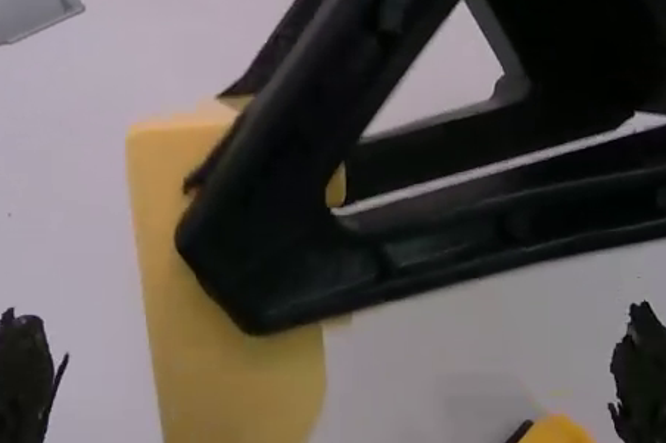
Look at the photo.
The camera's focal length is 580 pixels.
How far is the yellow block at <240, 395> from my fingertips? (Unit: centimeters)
about 1.8 cm
